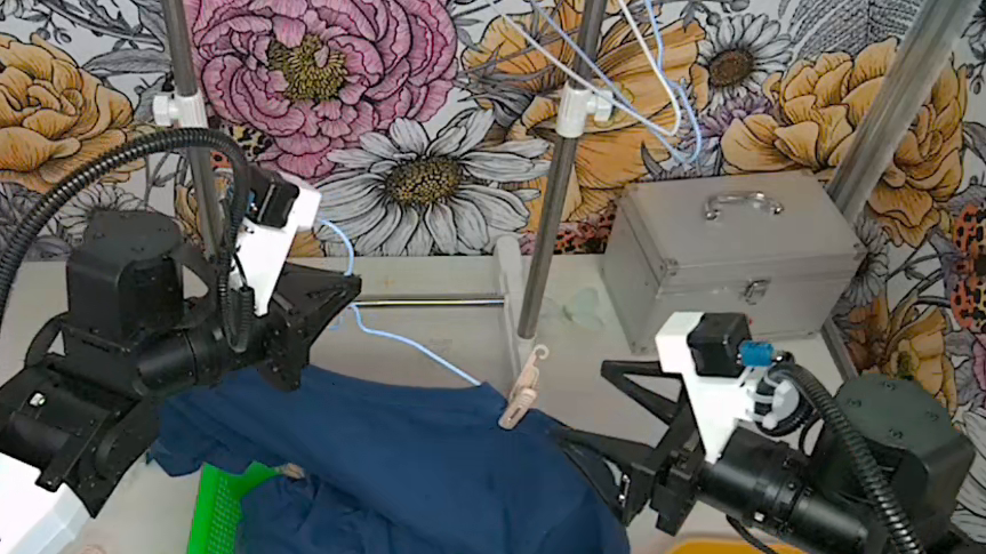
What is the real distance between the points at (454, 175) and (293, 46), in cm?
27.8
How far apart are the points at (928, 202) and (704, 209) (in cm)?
25.1
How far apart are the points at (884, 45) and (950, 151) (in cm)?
14.9
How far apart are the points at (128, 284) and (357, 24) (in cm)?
61.6
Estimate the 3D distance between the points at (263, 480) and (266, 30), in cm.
51.5
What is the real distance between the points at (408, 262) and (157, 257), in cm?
81.4
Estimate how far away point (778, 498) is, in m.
0.534
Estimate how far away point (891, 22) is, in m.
1.002
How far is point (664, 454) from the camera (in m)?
0.547
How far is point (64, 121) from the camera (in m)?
1.096
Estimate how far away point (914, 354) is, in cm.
105.8
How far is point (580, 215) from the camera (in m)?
1.220
